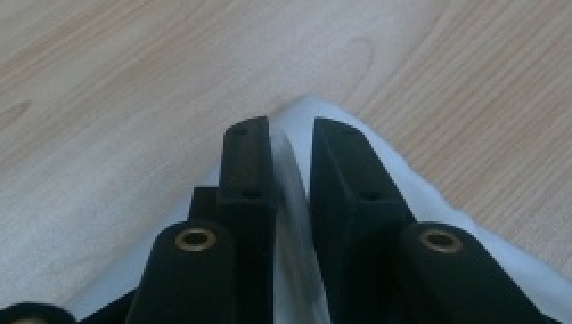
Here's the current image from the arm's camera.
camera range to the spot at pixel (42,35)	18.2 cm.
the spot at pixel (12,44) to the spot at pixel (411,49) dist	15.4 cm.
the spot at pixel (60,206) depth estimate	16.3 cm.
